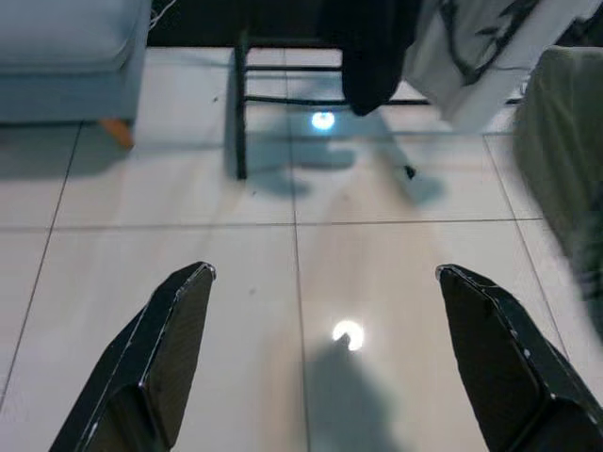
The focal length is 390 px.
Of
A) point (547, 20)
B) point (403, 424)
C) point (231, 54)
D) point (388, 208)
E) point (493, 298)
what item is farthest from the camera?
point (231, 54)

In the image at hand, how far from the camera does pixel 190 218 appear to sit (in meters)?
0.897

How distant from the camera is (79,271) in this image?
823 millimetres

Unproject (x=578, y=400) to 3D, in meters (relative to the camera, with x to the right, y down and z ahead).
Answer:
(0.045, 0.029, 0.063)

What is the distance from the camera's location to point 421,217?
94.6cm

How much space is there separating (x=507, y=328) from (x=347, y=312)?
76.8cm

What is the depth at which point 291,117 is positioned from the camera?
1.083 meters

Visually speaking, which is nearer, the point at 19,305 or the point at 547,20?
the point at 547,20

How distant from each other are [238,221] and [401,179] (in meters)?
0.436

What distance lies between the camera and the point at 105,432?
2.41 inches

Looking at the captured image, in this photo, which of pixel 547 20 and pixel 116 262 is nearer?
pixel 547 20

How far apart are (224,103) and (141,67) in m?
0.250

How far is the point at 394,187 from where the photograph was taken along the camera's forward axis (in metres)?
0.987

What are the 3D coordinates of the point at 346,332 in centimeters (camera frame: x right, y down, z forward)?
(8.7, 23.1, 80.5)

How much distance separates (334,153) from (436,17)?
1.280 feet

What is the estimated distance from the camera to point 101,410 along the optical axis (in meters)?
0.062

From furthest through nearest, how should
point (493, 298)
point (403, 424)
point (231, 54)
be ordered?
point (231, 54) > point (403, 424) > point (493, 298)

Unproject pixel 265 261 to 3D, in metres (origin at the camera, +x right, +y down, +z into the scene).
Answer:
(-0.089, 0.086, 0.863)

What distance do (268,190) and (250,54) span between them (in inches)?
21.13

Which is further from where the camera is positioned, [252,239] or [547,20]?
[252,239]

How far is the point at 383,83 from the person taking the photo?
77.3cm

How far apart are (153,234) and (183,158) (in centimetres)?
22.5

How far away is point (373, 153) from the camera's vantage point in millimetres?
1041
